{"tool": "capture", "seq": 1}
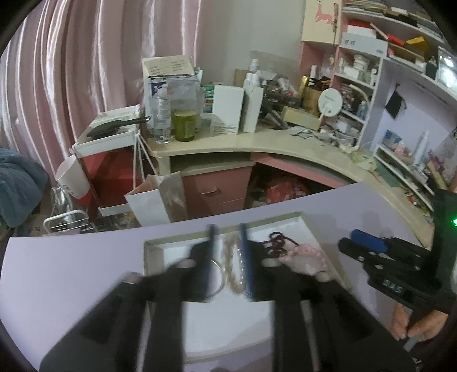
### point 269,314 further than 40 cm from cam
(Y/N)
N

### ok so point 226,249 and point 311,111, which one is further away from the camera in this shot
Point 311,111

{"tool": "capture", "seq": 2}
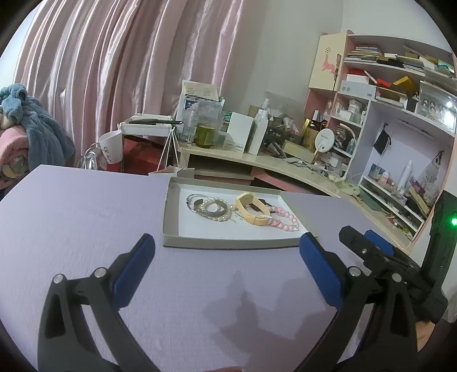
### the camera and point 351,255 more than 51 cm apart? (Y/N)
N

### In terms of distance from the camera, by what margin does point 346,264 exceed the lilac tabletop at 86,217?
5.5 cm

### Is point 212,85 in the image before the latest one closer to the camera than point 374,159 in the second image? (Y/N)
Y

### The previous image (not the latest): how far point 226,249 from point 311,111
98.3 cm

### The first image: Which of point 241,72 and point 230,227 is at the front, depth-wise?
Point 230,227

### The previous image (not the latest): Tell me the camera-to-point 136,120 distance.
44.8 cm

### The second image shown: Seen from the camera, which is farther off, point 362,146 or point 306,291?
Point 362,146

